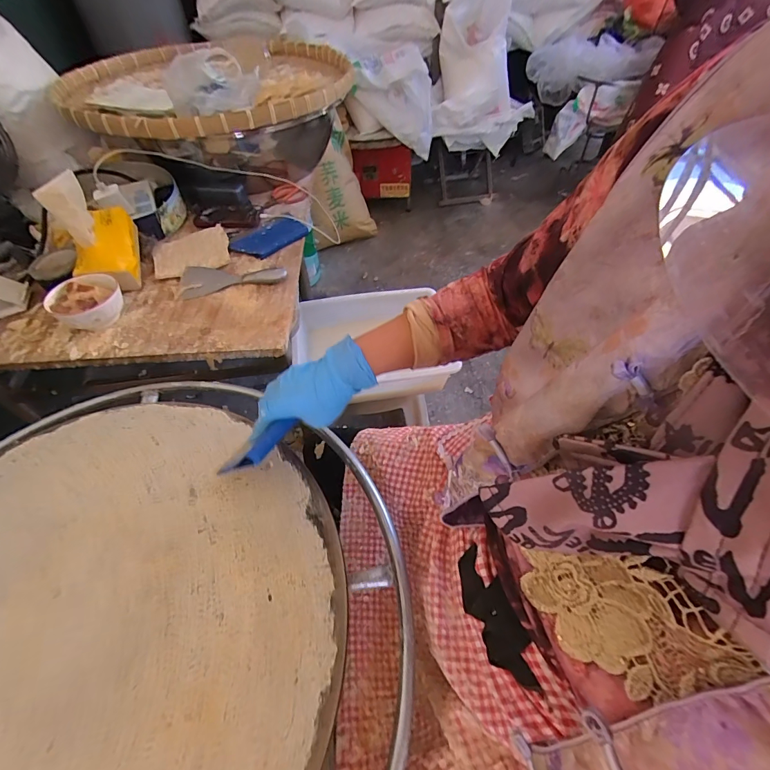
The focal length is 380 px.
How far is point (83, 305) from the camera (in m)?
0.69
